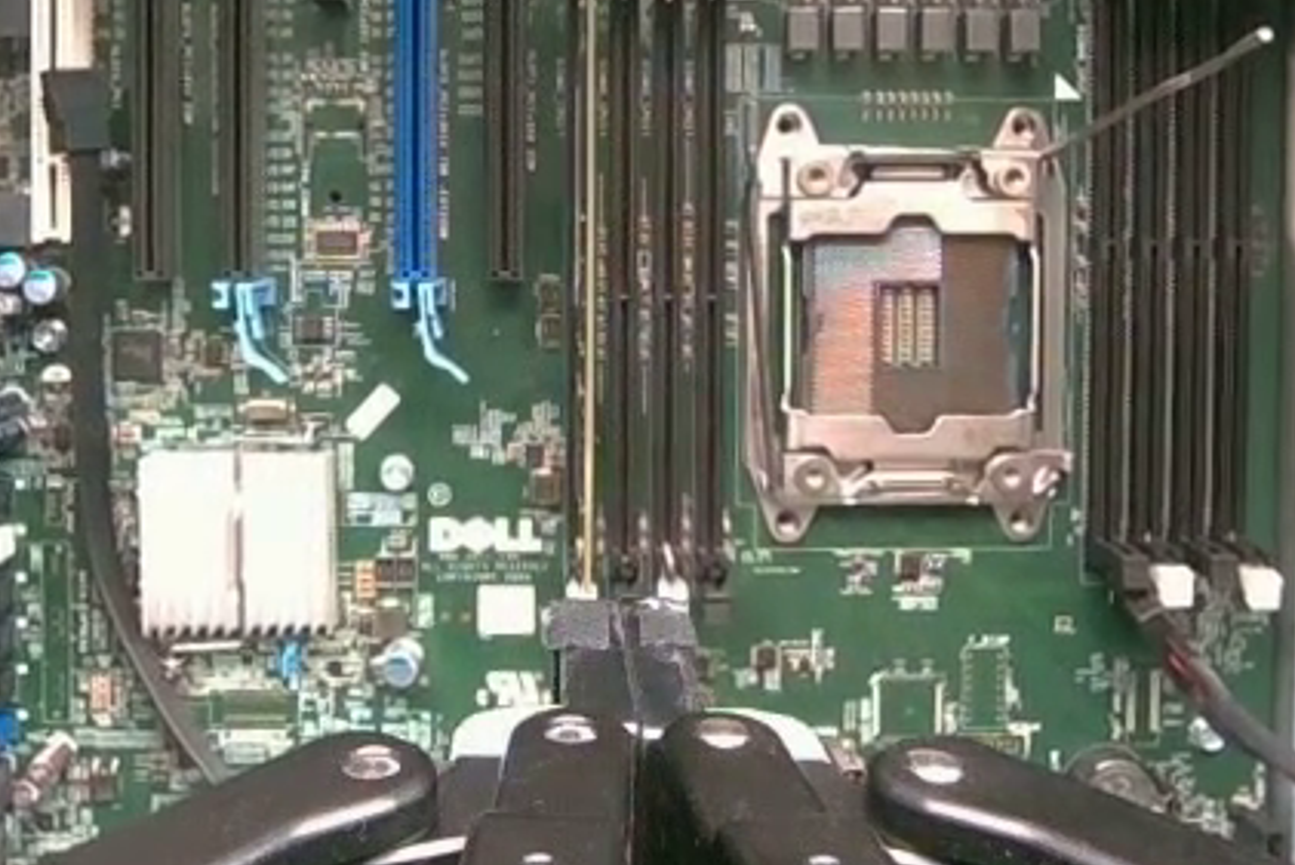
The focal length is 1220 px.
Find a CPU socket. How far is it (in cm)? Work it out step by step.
Pixel: (905, 269)
Edges: (907, 149), (907, 506)
Size in pixels = 506 - 149 = 357 px
True size: about 8.4 cm
Depth = focal length * true size / size in pixels = 1220 * 8.4 / 357 = 28.7 cm
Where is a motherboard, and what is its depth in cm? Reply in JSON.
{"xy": [619, 207], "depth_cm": 28.7}
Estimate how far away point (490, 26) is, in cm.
28.3
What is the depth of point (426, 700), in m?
0.290
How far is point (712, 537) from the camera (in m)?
0.287
